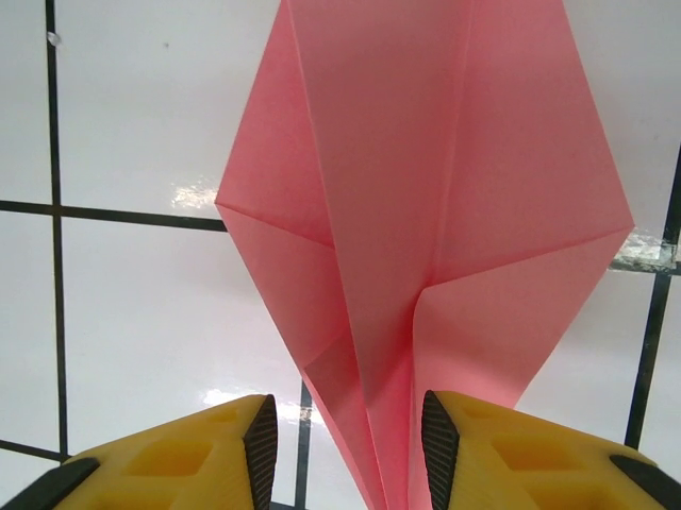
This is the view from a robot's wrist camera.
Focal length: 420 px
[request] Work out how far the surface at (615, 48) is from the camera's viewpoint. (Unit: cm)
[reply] 11.1cm
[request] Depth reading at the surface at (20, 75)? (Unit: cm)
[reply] 14.9cm
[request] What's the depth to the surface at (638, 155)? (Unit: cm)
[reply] 11.3cm
